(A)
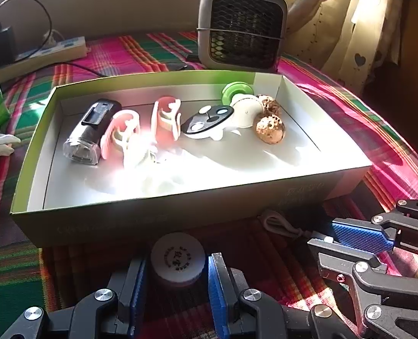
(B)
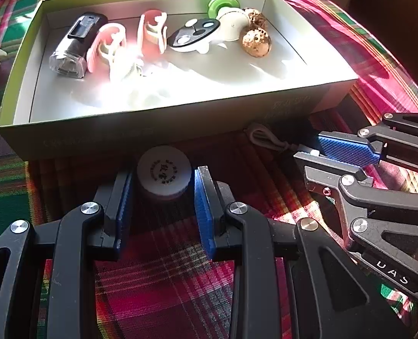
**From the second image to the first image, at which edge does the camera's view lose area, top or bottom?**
bottom

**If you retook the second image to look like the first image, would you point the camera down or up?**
up

